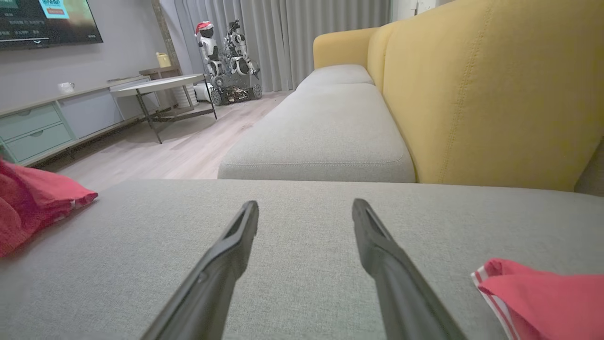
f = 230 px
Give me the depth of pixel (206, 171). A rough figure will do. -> 144 cm
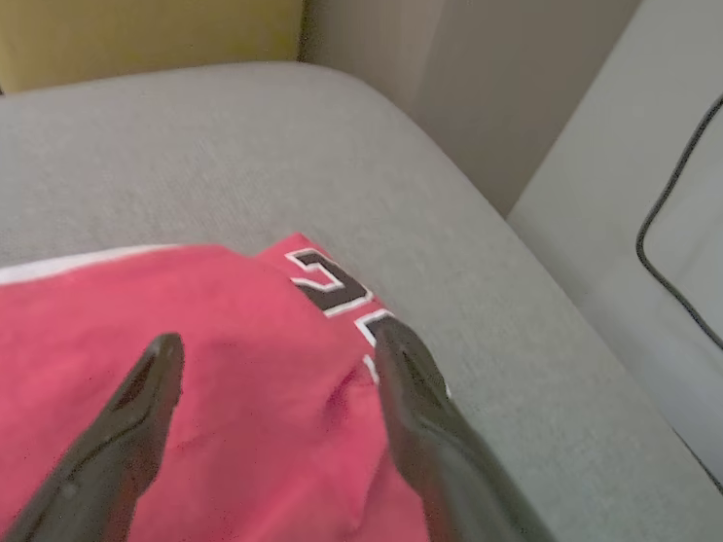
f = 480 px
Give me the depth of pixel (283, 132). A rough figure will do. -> 33 cm
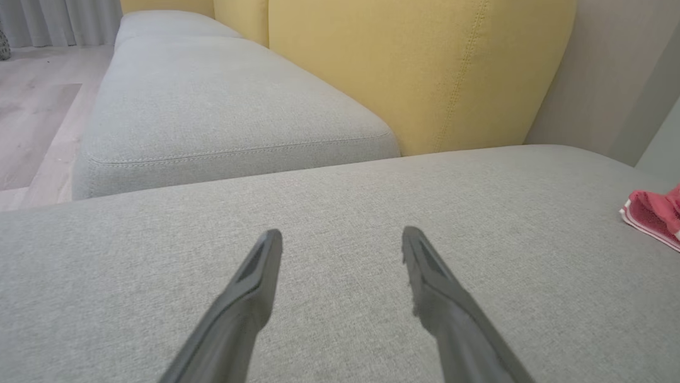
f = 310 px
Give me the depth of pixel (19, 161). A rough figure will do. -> 100 cm
